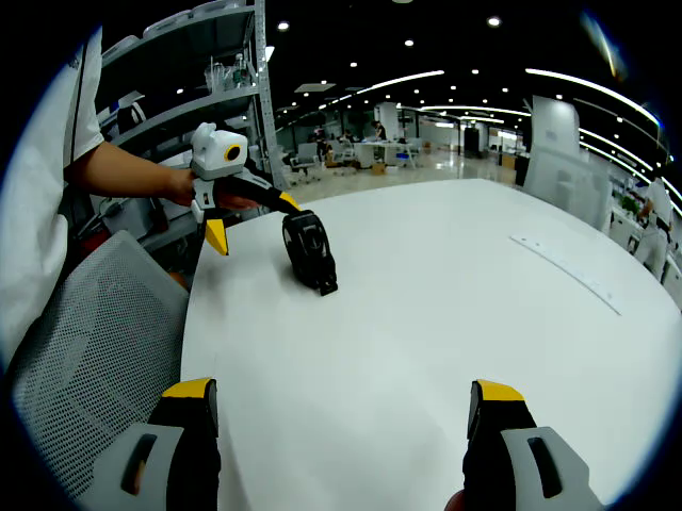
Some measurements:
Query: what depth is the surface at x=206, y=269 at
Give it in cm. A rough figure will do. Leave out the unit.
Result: 37
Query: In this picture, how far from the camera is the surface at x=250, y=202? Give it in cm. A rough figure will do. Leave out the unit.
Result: 32
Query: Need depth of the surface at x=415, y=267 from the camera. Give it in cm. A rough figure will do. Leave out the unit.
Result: 30
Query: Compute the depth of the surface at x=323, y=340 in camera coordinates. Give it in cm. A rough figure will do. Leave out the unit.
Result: 22
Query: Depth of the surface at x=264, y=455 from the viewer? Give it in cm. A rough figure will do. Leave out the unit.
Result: 12
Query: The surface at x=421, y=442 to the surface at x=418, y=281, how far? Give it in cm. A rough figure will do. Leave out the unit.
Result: 19
